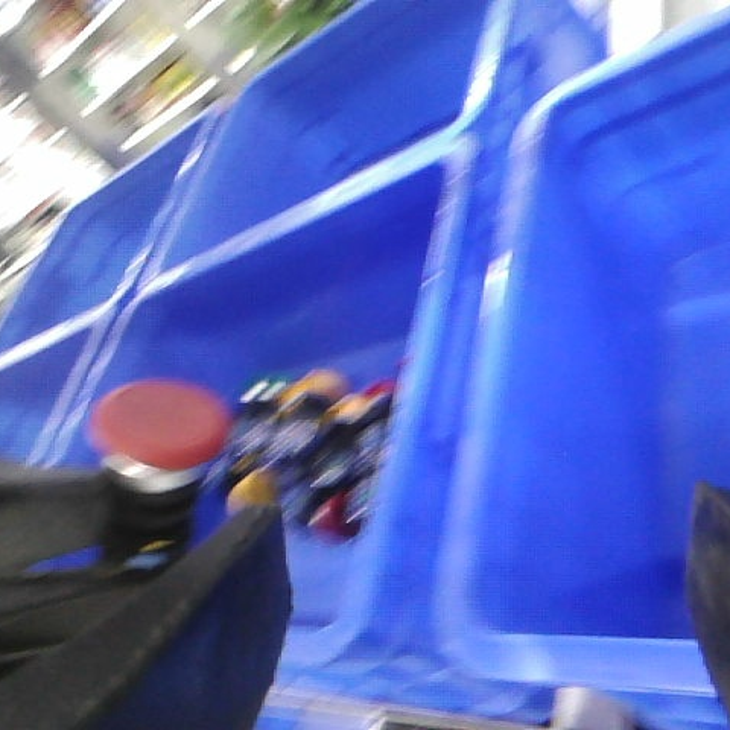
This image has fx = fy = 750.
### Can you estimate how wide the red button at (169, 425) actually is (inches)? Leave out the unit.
1.5

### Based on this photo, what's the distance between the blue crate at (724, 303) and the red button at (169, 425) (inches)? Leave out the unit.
14.4

